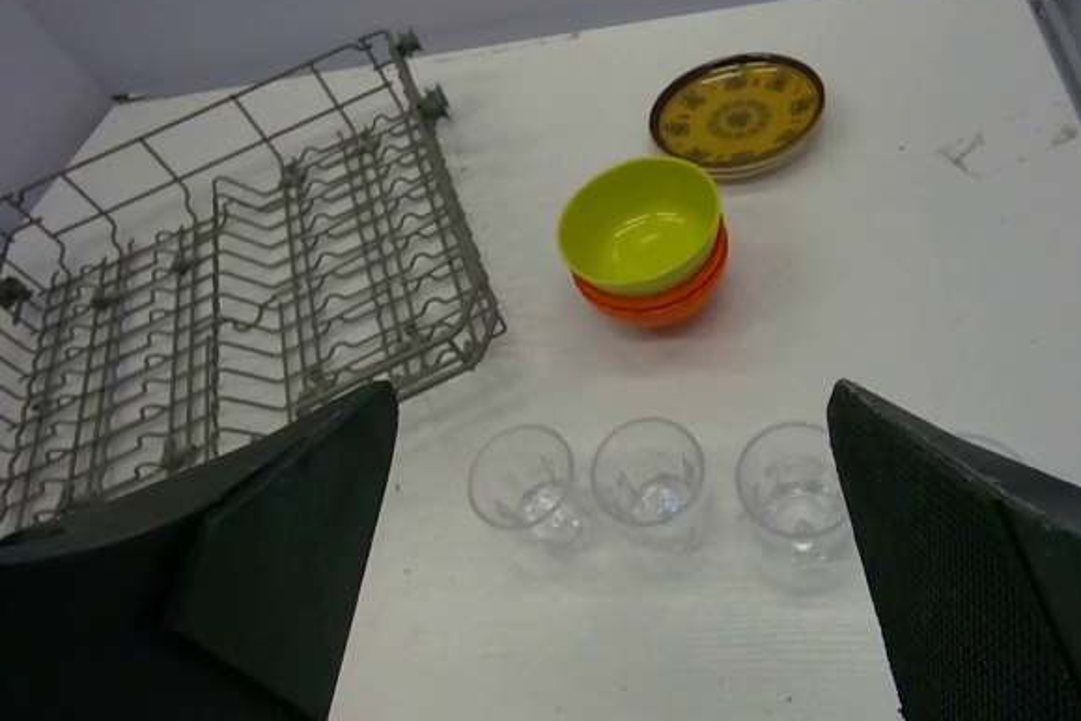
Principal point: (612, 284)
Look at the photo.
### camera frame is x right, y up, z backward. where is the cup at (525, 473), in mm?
(-58, -126, -489)

